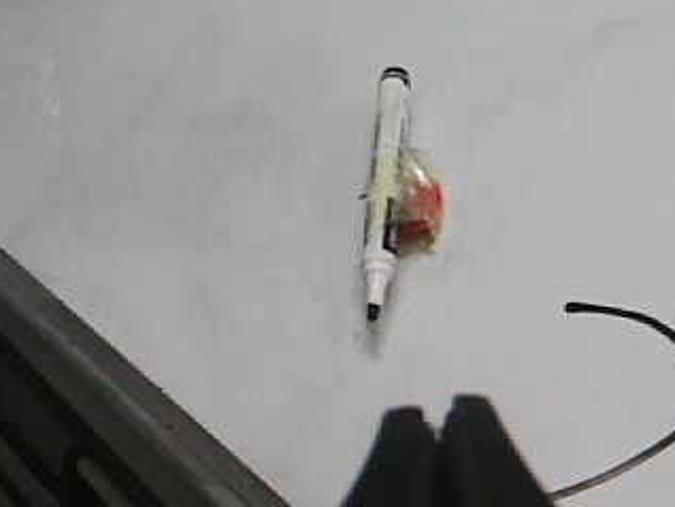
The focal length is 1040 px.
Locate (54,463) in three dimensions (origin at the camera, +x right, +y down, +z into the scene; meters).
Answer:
(-0.177, 0.131, 0.692)

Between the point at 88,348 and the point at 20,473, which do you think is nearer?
the point at 88,348

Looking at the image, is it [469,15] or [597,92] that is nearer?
[597,92]

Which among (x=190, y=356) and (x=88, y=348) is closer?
(x=190, y=356)

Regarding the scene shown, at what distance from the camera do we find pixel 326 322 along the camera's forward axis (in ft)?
1.516

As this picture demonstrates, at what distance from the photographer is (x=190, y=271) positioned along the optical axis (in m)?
0.534

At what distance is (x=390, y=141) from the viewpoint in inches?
18.80

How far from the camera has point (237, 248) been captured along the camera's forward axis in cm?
52.4

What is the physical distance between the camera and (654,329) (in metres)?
0.371

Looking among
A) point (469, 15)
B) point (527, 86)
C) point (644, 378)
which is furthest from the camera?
point (469, 15)

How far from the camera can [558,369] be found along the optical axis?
385mm

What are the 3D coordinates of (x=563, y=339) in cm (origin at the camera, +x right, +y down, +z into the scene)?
(8.5, 3.3, 39.0)

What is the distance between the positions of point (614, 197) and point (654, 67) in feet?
0.221

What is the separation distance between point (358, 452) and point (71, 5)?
49.1 centimetres

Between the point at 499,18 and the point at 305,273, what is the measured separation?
0.525ft

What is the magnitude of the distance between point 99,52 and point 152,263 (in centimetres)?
22.3

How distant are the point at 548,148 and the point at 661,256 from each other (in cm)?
8.3

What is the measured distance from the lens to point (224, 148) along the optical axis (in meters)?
0.577

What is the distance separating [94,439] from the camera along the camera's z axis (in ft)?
2.065

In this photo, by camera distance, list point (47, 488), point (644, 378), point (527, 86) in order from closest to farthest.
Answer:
point (644, 378)
point (527, 86)
point (47, 488)

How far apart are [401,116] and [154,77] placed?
0.741 ft

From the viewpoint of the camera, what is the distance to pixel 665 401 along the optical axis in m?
0.355

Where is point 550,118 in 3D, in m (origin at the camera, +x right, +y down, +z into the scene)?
(0.095, -0.060, 0.455)
